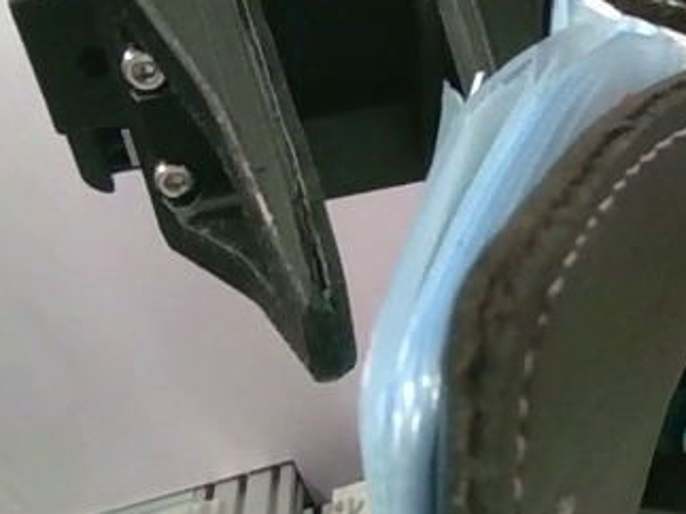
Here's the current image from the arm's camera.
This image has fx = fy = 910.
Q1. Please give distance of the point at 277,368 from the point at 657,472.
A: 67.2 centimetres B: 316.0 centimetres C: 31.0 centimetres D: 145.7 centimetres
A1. C: 31.0 centimetres

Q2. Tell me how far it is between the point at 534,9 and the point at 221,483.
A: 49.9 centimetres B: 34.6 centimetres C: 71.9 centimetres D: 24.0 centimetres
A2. C: 71.9 centimetres

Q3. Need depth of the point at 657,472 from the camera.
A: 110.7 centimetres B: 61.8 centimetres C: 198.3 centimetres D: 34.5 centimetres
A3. B: 61.8 centimetres

